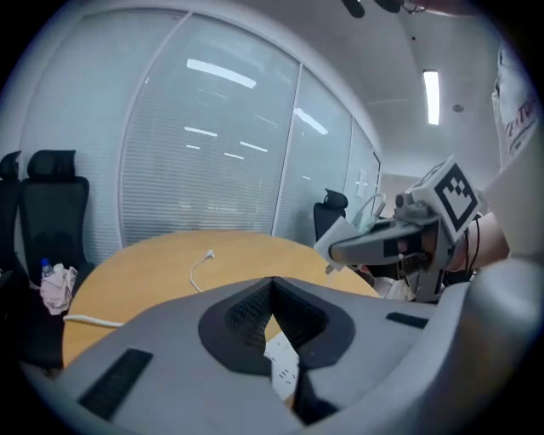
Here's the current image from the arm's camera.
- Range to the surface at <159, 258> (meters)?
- The surface at <159, 258> is at a depth of 0.366 meters.
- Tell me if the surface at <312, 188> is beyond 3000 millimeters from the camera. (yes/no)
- No
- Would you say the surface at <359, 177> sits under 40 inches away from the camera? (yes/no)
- No
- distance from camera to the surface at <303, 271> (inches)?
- The distance between the lens and the surface at <303, 271> is 19.1 inches.
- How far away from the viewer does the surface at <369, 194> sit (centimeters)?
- Relative to the camera, the surface at <369, 194> sits at a depth of 234.6 centimeters.
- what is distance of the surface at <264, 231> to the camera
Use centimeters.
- The surface at <264, 231> sits 102.8 centimeters from the camera.
